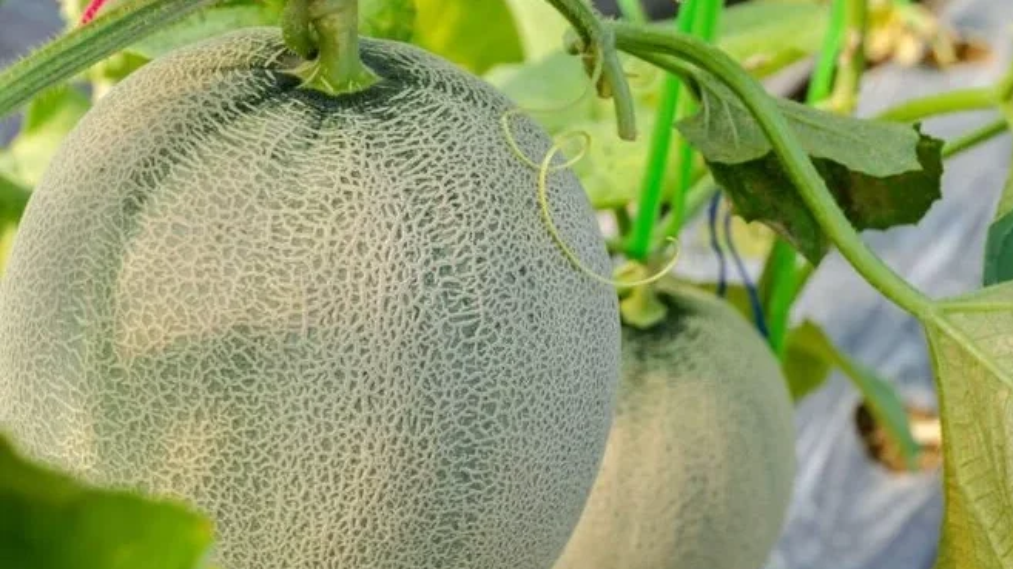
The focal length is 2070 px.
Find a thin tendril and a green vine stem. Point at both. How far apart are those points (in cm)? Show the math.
Thin tendril: at (566, 164), depth ≈ 51.7 cm
Green vine stem: at (785, 151), depth ≈ 56.8 cm
Gap across the image ≈ 6.0 cm
Depth gap = 56.8 − 51.7 = 5.1 cm
Total distance = √(gap across the image² + depth gap²) = √(6.0² + 5.1²) = 7.9 cm
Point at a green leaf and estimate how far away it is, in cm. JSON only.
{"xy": [837, 154], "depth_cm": 60.4}
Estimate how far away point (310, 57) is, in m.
0.51
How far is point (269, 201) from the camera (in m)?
0.48
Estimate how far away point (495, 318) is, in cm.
48.7
